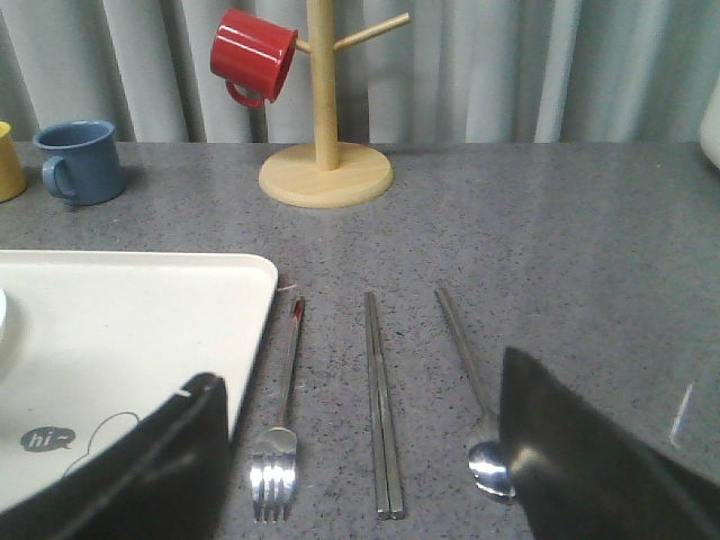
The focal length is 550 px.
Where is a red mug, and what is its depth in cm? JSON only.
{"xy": [254, 53], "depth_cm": 52.2}
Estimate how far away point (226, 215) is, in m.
0.55
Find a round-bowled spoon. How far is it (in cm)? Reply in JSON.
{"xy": [491, 458], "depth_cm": 31.6}
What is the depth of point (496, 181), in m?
0.60
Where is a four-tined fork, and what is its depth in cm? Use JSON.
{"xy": [280, 416], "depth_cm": 34.0}
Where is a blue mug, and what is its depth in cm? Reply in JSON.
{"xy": [80, 161], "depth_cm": 54.6}
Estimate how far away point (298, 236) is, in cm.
51.7
